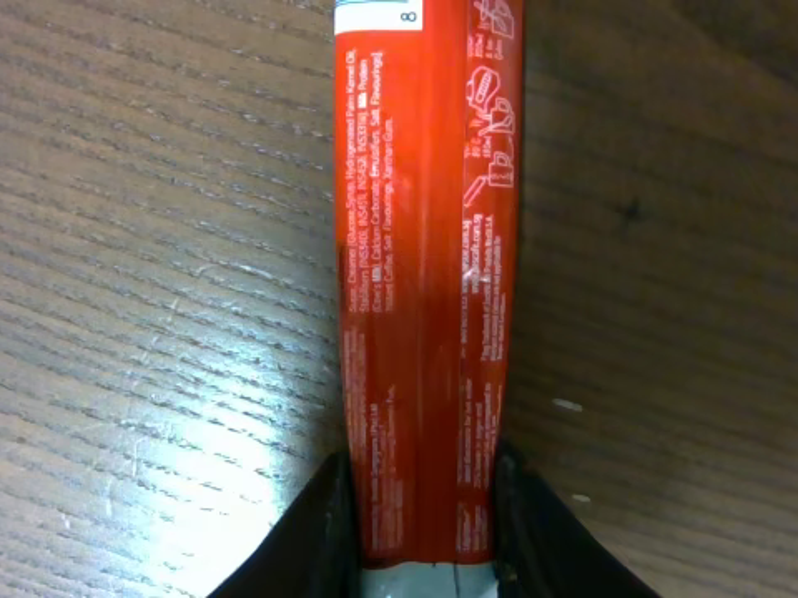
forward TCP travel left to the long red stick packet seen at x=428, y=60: 0.6 inches
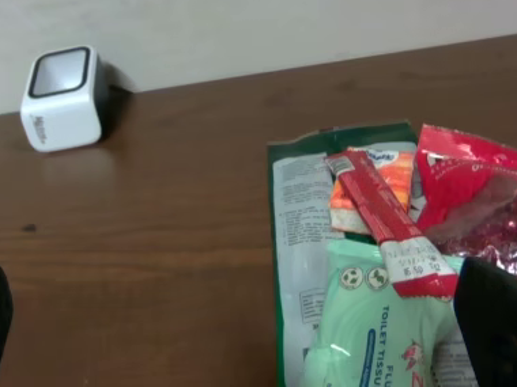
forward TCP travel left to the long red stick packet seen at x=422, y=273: 3.8 inches
